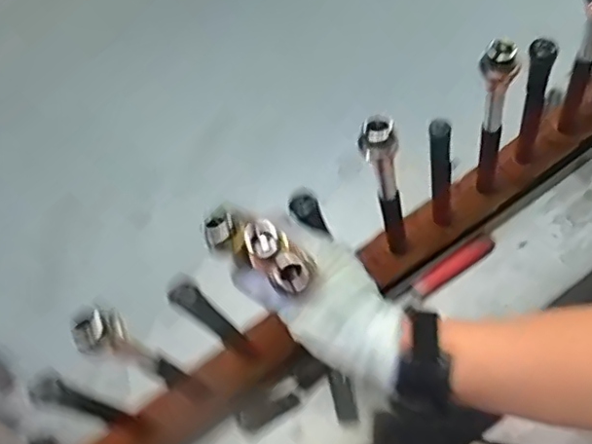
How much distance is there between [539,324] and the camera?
0.375 meters

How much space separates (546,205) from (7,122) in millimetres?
707

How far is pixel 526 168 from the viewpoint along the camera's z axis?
0.569 meters

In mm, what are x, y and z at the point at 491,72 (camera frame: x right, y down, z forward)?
(139, -107, 414)

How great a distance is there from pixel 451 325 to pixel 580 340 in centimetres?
8.8

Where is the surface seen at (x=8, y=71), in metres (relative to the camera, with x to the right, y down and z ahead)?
(-0.361, -0.192, 0.897)

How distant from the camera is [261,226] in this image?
1.302ft

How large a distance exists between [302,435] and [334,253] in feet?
0.596

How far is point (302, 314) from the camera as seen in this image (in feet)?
1.278

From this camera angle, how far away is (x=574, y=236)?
0.533 meters

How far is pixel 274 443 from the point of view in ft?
1.660

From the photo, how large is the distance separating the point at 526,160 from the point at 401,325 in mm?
260

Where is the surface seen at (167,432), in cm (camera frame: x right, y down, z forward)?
(-10.4, 17.9, 52.4)

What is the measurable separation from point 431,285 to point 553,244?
0.125m

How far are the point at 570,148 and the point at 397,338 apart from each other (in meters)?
0.315

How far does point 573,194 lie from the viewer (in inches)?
21.95

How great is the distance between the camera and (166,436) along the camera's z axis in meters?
0.525

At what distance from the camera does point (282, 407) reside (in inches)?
20.19
